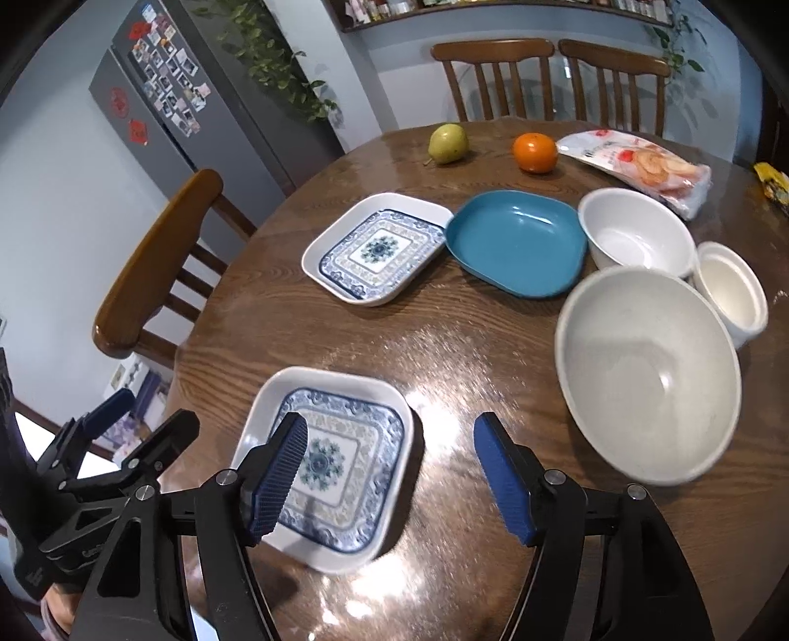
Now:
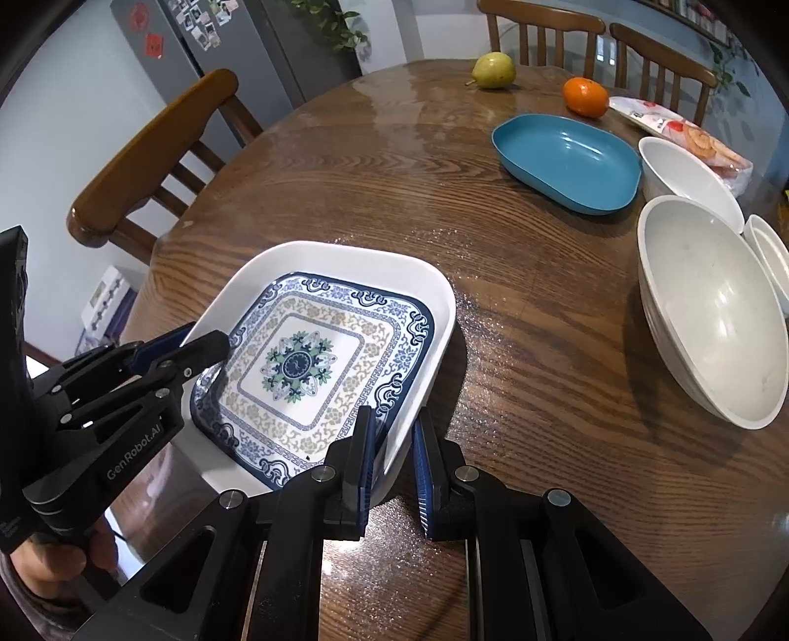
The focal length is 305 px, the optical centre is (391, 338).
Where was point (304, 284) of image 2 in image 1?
[310, 397]
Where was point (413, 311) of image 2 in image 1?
[389, 415]
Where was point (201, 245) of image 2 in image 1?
[217, 356]
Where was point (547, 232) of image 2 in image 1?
[497, 324]
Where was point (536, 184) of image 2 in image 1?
[484, 281]
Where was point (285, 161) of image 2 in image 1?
[276, 271]
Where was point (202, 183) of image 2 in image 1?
[208, 286]
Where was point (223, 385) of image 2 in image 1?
hidden
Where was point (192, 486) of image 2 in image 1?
hidden
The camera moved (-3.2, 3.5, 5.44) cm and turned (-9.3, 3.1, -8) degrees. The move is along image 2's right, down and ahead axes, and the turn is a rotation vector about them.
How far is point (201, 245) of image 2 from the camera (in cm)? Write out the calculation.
Match in image 1: (217, 356)
Lens distortion: too large to triangulate
Depth ~ 26.0 cm
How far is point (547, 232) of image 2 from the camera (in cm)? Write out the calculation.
Match in image 1: (497, 324)
Lens distortion: too large to triangulate
Depth ~ 18.2 cm
